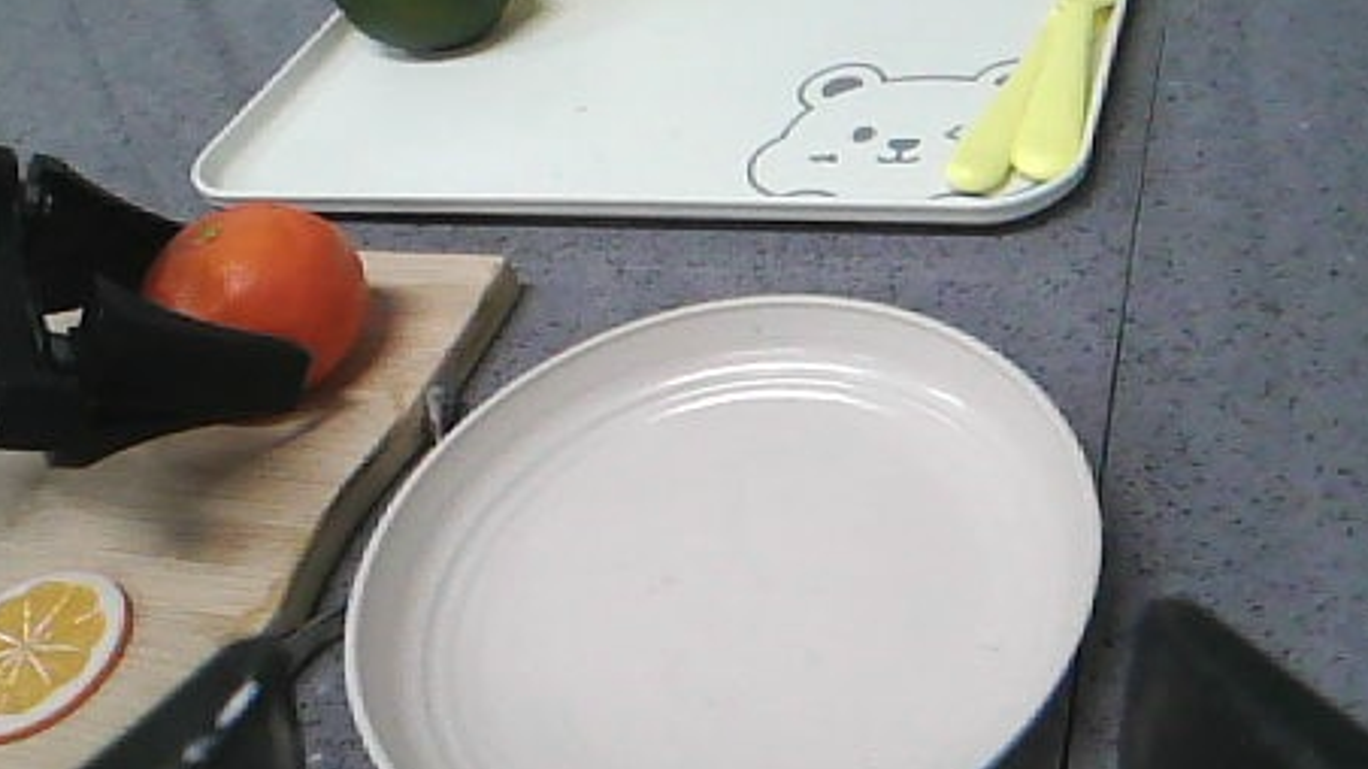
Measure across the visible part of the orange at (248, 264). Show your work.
Physical size ≈ 6.6 cm
Edges: (181, 228), (362, 327)
Size in pixels = √((362 - 181)² + (327 - 228)²) = 206 px
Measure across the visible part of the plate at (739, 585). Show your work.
Physical size ≈ 19.0 cm
Edges: (384, 768), (1066, 427)
Size in pixels = √((1066 - 384)² + (768 - 427)²) = 762 px
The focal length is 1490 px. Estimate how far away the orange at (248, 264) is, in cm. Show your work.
Distance from the camera = focal length × physical size / size in pixels = 1490 × 6.6 / 206 = 47.7 cm
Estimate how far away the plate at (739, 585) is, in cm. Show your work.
Distance from the camera = focal length × physical size / size in pixels = 1490 × 19.0 / 762 = 37.2 cm
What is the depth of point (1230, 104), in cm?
52.8
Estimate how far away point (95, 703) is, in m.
0.41
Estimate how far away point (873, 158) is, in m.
0.55
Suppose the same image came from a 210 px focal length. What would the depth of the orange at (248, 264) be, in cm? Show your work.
Distance from the camera = focal length × physical size / size in pixels = 210 × 6.6 / 206 = 6.7 cm
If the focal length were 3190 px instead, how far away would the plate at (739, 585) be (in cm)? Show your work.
Distance from the camera = focal length × physical size / size in pixels = 3190 × 19.0 / 762 = 79.5 cm
